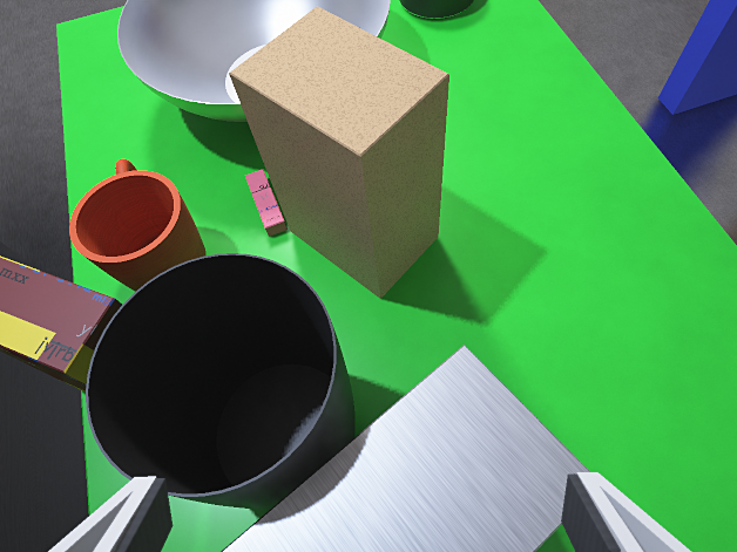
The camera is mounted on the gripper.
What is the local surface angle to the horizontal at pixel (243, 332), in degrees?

87 deg.

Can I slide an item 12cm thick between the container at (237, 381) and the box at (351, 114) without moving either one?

Nope.

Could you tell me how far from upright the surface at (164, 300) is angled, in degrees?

0 deg.

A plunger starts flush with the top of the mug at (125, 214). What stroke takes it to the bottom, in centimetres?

7cm.

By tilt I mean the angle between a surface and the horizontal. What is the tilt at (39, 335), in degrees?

0 deg.

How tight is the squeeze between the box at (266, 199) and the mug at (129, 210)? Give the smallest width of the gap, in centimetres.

5cm.

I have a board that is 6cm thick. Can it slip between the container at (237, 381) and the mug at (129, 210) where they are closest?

Yep.

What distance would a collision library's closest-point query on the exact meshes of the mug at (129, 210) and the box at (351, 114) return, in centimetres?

7cm.

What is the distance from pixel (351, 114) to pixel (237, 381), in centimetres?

21cm.

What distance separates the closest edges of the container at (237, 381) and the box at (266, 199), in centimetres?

11cm.

